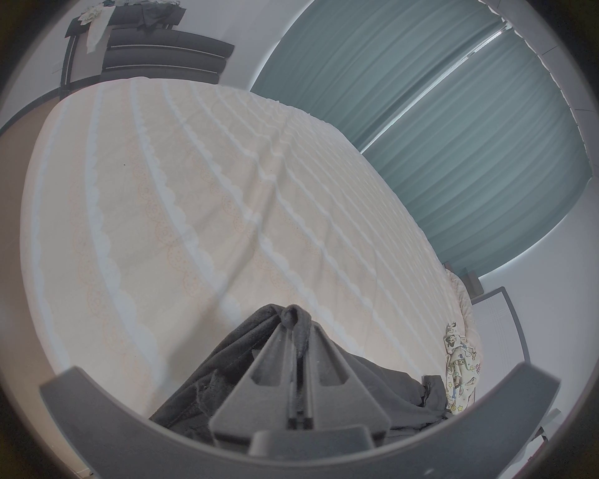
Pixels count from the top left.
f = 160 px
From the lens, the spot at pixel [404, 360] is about two hundred thirty-one millimetres away.
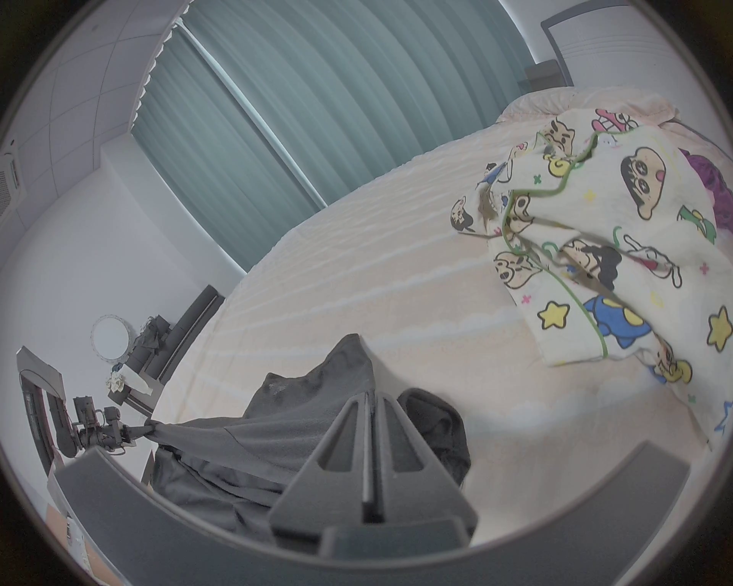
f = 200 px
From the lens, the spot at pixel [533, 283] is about one hundred twenty-three millimetres away.
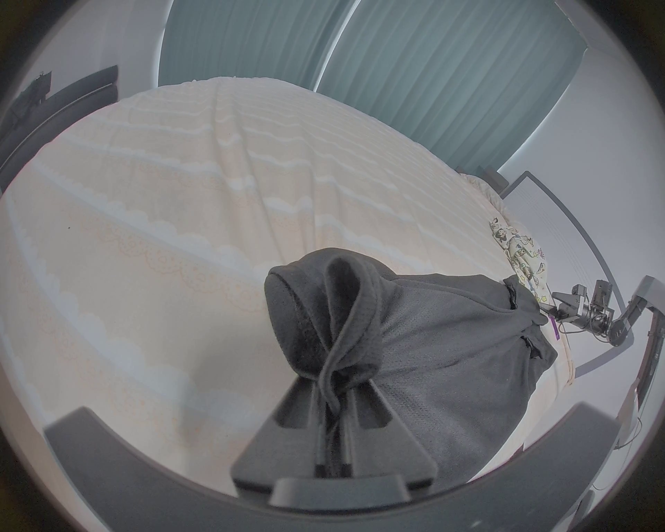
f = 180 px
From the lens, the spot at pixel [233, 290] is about ninety-nine millimetres away.
